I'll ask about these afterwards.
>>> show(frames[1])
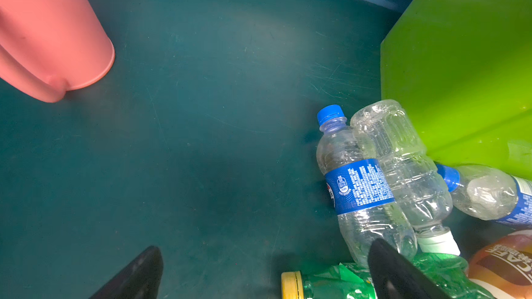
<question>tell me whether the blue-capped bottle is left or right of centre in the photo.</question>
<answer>Right.</answer>
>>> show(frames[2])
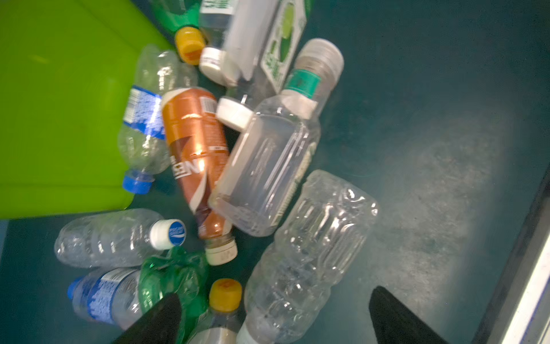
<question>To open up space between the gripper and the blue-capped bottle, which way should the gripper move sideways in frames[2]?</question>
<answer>Right.</answer>
